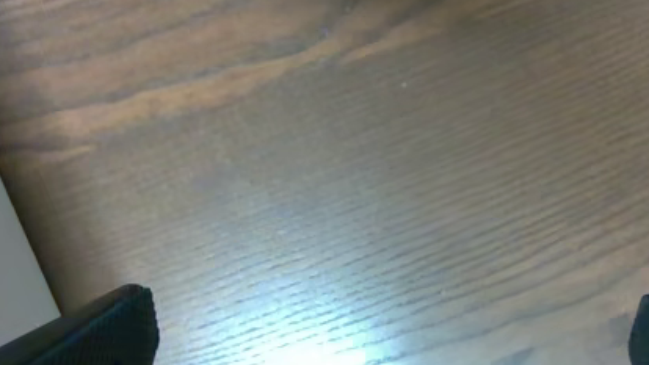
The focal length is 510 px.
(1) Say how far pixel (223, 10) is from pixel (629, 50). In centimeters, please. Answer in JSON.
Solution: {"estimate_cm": 22.2}
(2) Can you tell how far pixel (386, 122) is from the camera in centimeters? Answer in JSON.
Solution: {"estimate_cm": 27.1}
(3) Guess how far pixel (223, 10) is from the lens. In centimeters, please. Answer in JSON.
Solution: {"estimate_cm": 27.3}
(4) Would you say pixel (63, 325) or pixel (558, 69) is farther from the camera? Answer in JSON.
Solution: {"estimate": "pixel (558, 69)"}
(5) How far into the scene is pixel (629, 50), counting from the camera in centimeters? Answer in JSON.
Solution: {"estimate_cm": 25.6}
